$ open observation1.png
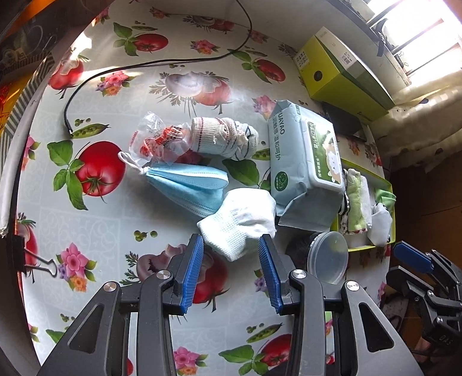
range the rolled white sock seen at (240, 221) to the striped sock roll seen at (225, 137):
0.088 meters.
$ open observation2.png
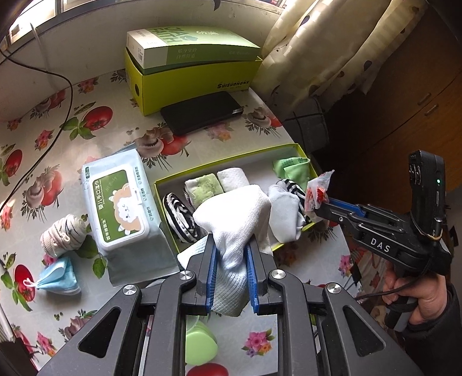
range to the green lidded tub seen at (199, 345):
0.152 meters.
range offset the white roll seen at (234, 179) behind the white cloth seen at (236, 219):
0.172 meters.
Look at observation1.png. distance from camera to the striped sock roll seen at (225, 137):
0.190 meters.
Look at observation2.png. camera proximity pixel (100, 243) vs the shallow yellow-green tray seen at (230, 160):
Pixel (100, 243).
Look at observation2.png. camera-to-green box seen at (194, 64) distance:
0.266 meters.
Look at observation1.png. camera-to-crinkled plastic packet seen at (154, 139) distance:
0.178 meters.
